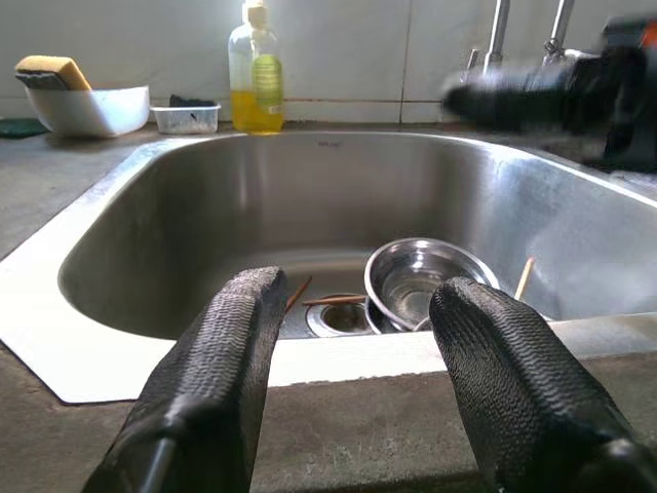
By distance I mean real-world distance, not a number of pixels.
How far is point (557, 185) located from point (309, 59)?

About 366 millimetres

Which one is more in the foreground, point (557, 185) or point (309, 59)?

Point (557, 185)

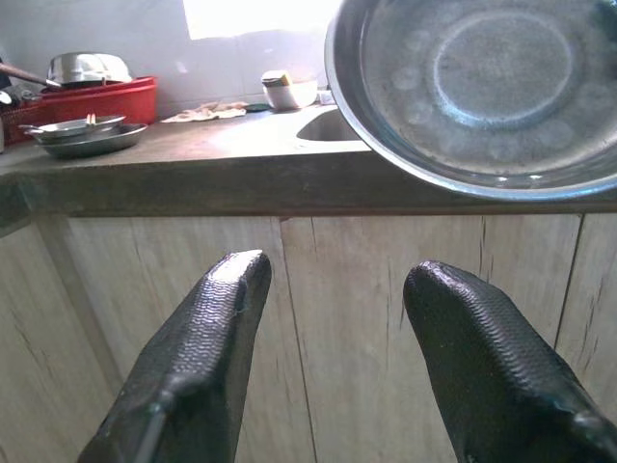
How far is point (486, 104) located from point (374, 204)?

About 345 millimetres

Which one is more in the foreground, point (374, 204) or point (442, 23)?

Point (442, 23)

